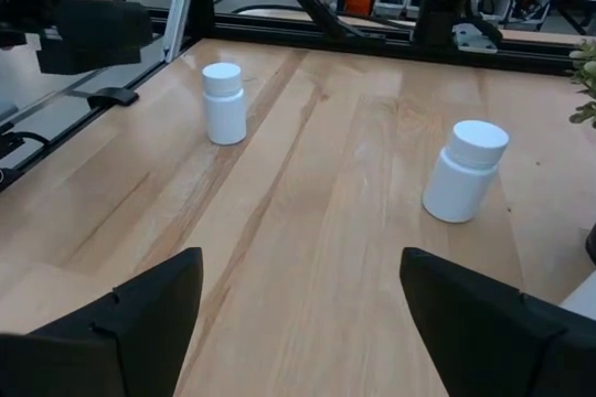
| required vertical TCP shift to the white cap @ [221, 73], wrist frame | 49 mm up |
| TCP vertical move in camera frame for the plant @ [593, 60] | up |
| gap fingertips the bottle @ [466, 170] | 193 mm |
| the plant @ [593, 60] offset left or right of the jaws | 167 mm right |
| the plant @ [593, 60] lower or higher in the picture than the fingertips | higher |
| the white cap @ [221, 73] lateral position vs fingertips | 51 mm left |
